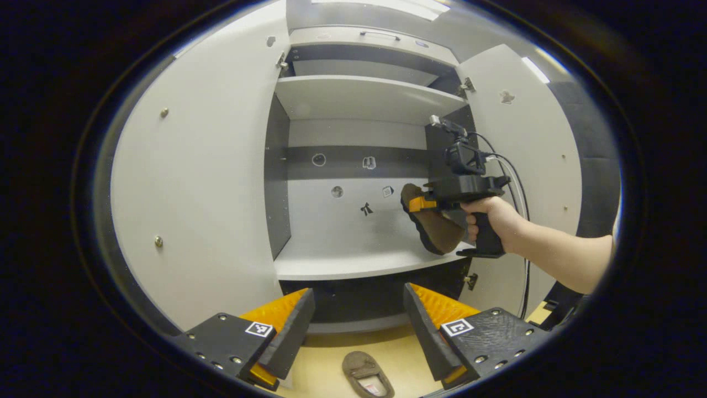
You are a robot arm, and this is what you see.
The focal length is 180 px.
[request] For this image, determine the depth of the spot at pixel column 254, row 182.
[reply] 23.1 cm.
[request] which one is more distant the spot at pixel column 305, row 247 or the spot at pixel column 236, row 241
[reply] The spot at pixel column 305, row 247.
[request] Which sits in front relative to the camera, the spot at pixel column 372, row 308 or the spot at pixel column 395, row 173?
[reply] The spot at pixel column 372, row 308.
